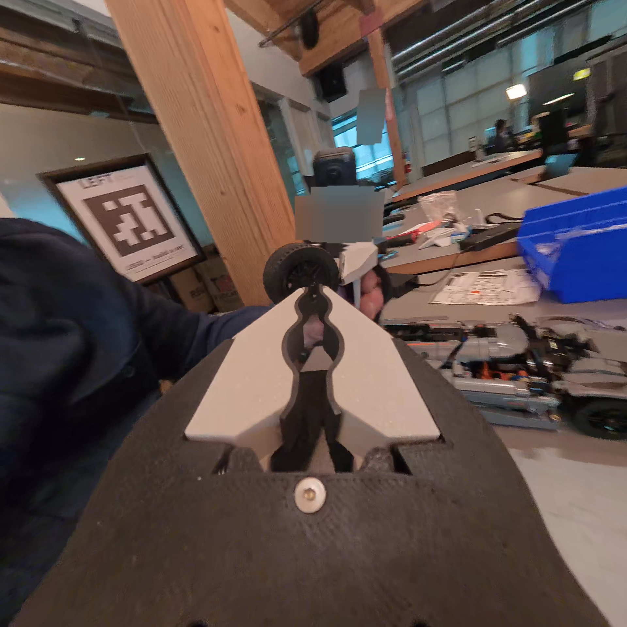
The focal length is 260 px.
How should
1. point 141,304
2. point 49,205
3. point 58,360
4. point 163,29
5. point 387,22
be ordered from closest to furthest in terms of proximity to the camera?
point 58,360 < point 141,304 < point 163,29 < point 49,205 < point 387,22

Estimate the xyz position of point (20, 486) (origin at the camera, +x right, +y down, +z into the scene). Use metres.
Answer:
(-0.265, 0.157, 0.238)

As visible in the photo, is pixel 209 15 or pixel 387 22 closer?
pixel 209 15

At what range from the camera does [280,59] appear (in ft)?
12.302

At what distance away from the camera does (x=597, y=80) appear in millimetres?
1100

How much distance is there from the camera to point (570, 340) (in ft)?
0.872

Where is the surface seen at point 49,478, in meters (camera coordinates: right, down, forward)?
(-0.255, 0.159, 0.254)

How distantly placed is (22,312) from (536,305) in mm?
643

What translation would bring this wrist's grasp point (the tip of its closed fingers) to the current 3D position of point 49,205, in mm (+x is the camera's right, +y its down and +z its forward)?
(-1771, -706, 1609)

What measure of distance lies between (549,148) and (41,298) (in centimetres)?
507.7

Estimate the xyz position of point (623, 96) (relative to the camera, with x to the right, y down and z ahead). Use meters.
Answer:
(1.205, -0.846, 1.023)

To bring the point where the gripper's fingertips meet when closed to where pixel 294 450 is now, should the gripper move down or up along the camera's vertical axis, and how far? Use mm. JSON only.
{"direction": "down", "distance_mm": 164}

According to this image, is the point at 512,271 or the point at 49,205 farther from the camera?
the point at 49,205

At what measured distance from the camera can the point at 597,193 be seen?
44.8cm

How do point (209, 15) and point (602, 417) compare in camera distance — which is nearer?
point (602, 417)

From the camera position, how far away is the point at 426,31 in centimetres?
428.7

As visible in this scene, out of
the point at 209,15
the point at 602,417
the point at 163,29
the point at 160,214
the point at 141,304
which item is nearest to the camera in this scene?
the point at 602,417

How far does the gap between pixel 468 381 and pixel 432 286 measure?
0.364 m

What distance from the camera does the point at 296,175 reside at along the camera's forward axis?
4.480 m

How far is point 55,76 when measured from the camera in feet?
7.622

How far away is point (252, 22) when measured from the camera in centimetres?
312.3

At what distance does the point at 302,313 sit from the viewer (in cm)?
11.6

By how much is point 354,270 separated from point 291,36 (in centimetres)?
556.8

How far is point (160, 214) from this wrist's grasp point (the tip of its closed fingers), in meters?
0.769

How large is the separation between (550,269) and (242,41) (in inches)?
162.93

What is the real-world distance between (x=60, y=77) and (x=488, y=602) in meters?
3.892

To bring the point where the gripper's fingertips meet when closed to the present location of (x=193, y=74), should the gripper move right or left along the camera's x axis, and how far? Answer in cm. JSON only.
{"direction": "left", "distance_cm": 24.4}
